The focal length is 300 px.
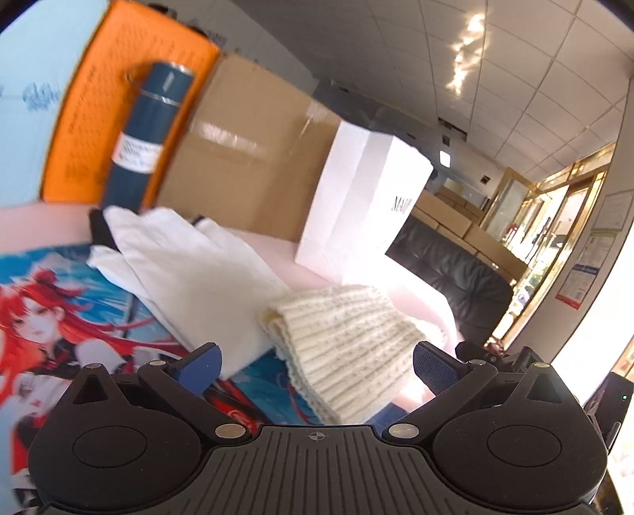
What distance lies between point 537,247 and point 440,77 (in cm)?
231.2

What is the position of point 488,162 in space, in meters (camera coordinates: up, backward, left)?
(1.978, -4.422, -3.055)

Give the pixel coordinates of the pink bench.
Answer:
(257, 241)

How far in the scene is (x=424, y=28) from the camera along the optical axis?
1.969 meters

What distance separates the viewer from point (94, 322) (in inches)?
7.15

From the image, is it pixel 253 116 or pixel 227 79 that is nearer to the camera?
pixel 227 79

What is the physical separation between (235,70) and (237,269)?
11.69 inches

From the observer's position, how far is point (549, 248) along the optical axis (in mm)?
2605

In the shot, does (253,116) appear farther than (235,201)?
No

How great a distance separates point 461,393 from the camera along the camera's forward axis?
0.075m

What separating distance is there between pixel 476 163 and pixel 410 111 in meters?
1.544

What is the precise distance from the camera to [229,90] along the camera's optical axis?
1.200 feet

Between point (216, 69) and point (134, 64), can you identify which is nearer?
point (134, 64)

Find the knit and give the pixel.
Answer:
(348, 349)

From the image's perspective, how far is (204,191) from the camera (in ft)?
1.453

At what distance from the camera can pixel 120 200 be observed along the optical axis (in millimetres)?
315

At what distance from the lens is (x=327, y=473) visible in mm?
46

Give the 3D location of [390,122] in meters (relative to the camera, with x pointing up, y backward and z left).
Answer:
(2.890, -5.052, -1.370)

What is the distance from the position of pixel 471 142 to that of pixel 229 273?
5.197 m
